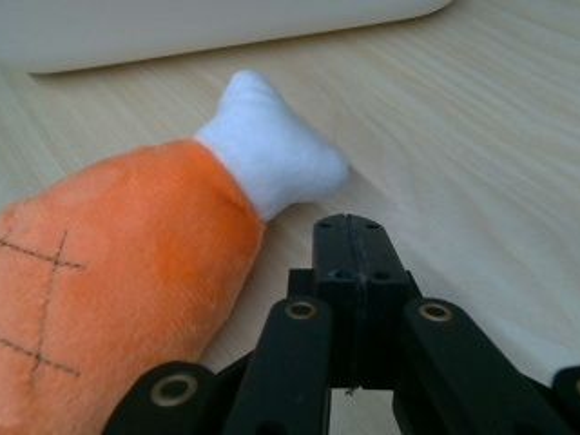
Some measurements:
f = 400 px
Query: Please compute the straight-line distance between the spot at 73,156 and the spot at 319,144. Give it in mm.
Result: I'd say 119 millimeters.
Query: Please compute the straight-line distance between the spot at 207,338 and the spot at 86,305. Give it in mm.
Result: I'd say 34 millimeters.
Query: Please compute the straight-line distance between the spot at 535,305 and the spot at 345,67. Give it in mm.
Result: I'd say 126 millimeters.
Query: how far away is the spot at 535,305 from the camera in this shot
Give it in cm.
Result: Depth: 12.5 centimeters.
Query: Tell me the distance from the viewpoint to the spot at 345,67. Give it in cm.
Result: Roughly 18.2 centimeters.
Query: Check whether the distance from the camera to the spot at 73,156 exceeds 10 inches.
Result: No
